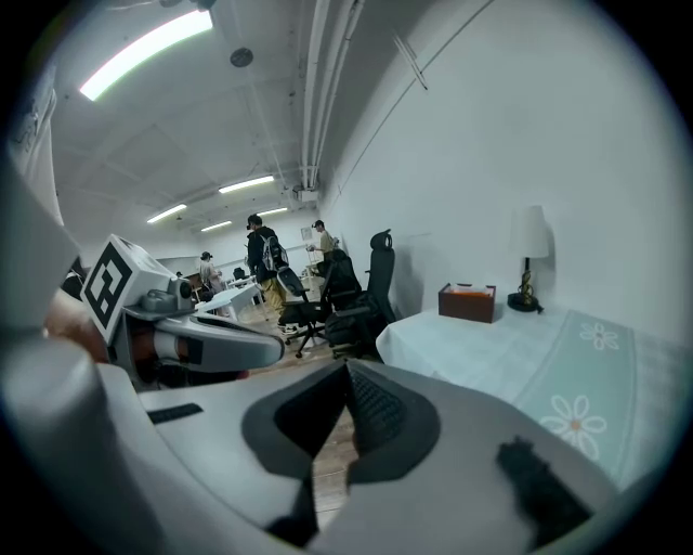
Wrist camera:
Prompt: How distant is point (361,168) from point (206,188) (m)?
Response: It's about 4.1 meters.

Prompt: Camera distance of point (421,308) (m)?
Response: Maybe 1.4 meters.

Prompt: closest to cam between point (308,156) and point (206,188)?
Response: Point (308,156) is the nearer one.

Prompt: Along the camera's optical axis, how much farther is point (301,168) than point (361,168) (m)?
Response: 1.0 meters.

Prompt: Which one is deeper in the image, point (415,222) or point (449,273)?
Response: Looks like point (415,222).

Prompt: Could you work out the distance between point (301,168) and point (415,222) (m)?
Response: It comes to 2.8 meters.

